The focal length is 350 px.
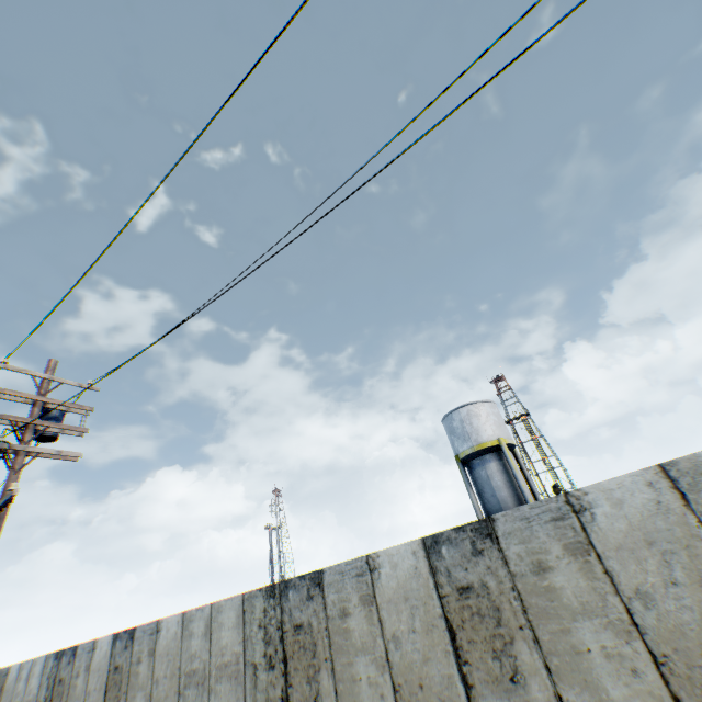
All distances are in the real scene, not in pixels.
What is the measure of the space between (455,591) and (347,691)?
270 centimetres

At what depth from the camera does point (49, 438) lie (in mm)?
8930

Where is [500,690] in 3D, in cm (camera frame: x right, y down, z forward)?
(205, 466, 482)

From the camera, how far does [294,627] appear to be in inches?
279

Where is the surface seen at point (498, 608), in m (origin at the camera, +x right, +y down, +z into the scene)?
(2.17, 3.78, 5.16)

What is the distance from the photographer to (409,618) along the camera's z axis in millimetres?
5844

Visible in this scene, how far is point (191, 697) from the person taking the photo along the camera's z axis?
8031 millimetres

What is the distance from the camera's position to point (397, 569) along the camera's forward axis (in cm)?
625

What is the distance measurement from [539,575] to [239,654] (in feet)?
21.9

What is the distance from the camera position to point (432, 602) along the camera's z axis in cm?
571

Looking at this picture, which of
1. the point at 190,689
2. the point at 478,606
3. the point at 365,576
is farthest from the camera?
the point at 190,689

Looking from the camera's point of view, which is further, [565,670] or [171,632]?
[171,632]

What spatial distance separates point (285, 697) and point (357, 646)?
196cm

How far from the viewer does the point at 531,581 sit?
504 centimetres

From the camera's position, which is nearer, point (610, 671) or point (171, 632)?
point (610, 671)

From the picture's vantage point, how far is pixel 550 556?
5.02 meters

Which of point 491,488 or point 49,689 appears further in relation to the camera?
point 491,488

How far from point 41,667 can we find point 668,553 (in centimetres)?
1945

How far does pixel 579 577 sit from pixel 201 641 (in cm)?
861

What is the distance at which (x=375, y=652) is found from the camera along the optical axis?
5.98 metres

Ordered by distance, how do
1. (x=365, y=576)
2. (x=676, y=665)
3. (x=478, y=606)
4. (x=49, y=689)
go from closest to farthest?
(x=676, y=665) → (x=478, y=606) → (x=365, y=576) → (x=49, y=689)

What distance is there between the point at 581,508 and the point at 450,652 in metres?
2.95

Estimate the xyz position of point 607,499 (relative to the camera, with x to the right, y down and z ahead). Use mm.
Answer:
(3546, 2058, 4859)
